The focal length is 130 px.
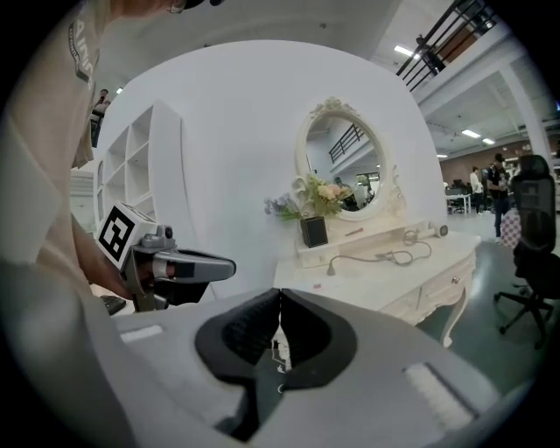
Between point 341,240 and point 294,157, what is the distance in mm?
501

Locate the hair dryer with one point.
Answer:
(435, 231)

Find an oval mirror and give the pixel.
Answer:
[345,166]

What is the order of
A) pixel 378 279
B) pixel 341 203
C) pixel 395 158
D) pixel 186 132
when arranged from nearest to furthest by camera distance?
1. pixel 378 279
2. pixel 341 203
3. pixel 395 158
4. pixel 186 132

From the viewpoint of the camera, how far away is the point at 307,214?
0.671m

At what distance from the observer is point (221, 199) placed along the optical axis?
74.5cm

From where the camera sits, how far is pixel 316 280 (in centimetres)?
41.7

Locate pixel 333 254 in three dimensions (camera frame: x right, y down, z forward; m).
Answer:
(0.238, 0.143, 0.563)

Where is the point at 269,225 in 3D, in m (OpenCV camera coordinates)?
(-0.063, 0.016, 0.743)

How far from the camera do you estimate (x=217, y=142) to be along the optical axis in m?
0.709

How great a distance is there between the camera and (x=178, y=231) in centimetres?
64.9

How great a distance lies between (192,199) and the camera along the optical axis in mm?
759

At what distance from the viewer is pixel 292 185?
0.706 metres

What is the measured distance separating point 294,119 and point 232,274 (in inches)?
33.79

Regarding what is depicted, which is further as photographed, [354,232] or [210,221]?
[210,221]

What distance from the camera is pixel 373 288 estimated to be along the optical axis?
329mm

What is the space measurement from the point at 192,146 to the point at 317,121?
805 millimetres

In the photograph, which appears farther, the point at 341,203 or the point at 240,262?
the point at 240,262

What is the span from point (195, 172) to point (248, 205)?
16.83 inches
